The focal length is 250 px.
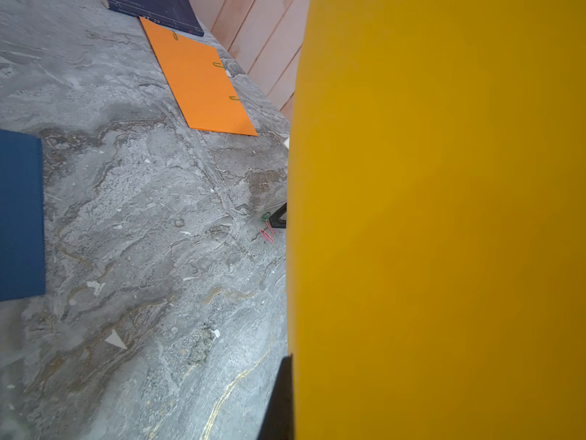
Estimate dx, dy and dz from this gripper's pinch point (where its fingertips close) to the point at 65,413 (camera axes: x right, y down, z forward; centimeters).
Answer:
(-18.2, 9.1, 10.0)

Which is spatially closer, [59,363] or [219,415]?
[59,363]

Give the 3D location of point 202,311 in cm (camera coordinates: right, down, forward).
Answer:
(-11.2, 10.7, 30.7)

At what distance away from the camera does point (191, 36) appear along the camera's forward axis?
600mm

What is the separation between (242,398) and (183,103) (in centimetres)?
46.7

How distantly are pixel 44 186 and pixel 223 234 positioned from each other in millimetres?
205

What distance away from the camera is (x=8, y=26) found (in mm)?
328

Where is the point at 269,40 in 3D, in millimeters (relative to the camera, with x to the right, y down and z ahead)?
(-55, -384, 573)

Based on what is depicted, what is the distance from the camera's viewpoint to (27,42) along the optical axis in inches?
13.13

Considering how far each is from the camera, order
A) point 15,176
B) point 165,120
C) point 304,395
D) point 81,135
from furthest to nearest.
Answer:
point 165,120 > point 81,135 > point 15,176 > point 304,395

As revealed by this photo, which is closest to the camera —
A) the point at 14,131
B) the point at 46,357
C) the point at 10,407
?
the point at 10,407

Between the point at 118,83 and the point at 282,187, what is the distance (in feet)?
1.09

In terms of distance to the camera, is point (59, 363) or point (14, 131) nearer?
point (59, 363)

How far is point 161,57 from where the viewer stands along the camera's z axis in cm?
50.1

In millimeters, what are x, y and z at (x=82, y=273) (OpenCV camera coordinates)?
(-210, 50, 247)

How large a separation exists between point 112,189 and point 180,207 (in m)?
0.08

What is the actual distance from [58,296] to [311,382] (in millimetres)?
274

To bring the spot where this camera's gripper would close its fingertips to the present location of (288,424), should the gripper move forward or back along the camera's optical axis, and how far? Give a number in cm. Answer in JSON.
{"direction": "back", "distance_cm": 3.4}

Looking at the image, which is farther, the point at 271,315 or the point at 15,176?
the point at 271,315

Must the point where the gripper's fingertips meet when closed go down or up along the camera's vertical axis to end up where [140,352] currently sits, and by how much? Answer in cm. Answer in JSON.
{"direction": "down", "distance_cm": 7.1}

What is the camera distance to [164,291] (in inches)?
11.34

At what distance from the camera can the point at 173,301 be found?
0.949 feet

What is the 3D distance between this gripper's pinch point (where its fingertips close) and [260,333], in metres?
0.27

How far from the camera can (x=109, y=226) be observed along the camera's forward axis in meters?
0.29

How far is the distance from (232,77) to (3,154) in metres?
0.48

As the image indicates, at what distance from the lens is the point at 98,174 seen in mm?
307

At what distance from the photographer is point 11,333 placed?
197mm
